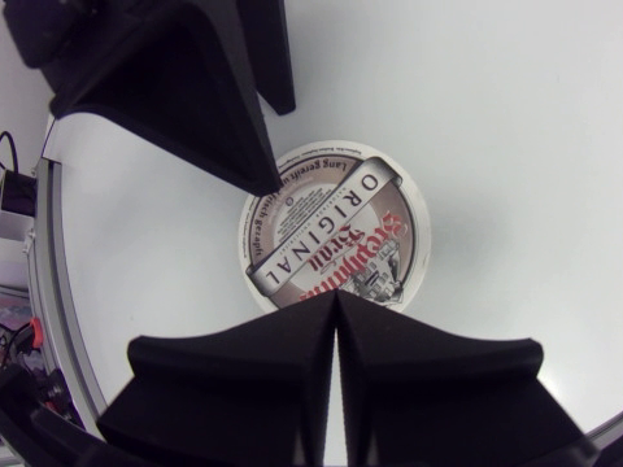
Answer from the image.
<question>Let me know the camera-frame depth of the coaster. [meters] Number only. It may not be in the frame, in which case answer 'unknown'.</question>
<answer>0.143</answer>
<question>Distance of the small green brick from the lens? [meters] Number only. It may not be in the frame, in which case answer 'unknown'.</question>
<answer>unknown</answer>
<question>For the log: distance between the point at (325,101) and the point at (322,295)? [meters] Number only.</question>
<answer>0.105</answer>
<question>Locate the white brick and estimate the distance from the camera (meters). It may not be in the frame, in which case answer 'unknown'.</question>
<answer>unknown</answer>
